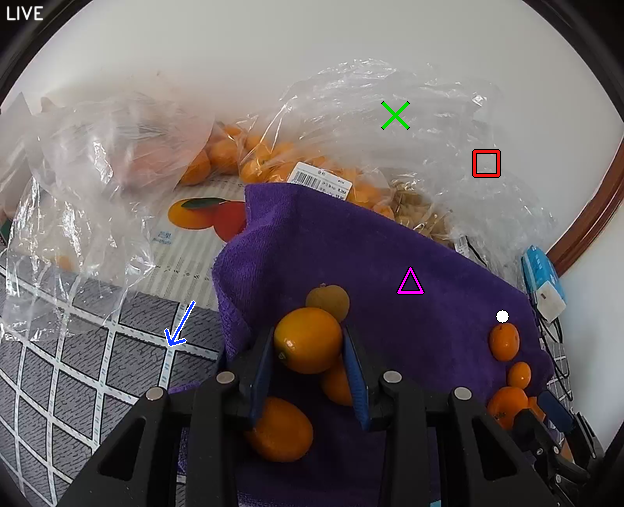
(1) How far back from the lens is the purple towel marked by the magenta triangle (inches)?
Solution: 8.0
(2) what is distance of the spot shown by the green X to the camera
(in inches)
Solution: 8.1
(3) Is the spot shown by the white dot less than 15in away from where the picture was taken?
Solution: Yes
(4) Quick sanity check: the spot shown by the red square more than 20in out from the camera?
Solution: No
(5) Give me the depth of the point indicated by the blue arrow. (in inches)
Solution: 4.6
